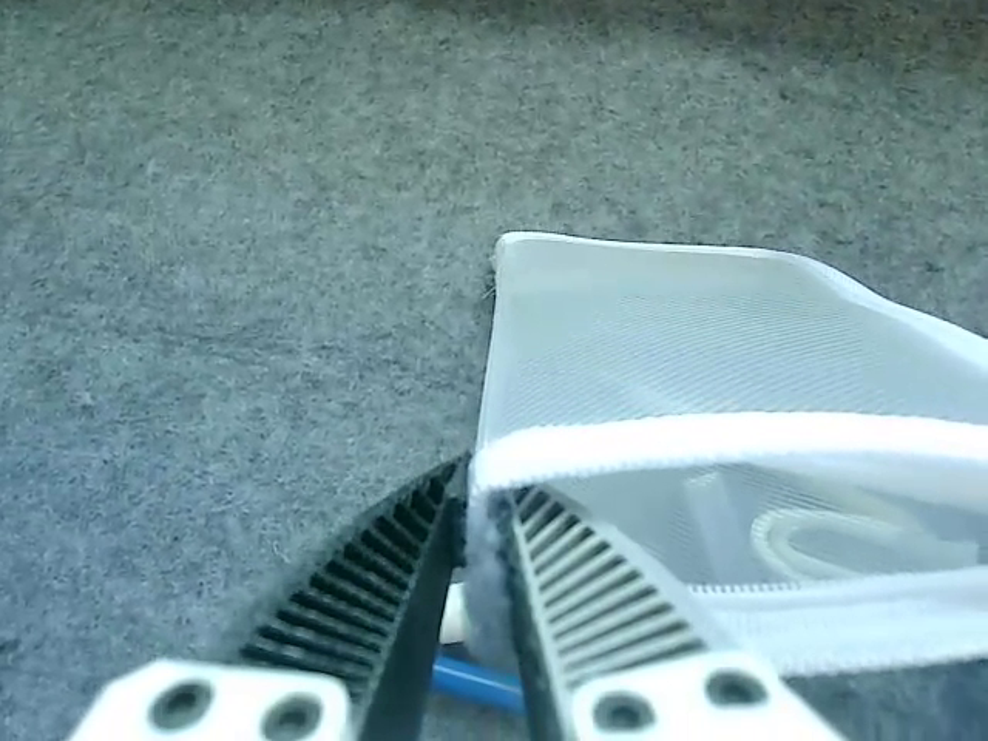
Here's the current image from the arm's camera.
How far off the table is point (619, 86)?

0.0 centimetres

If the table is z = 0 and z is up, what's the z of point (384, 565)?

17.3 centimetres

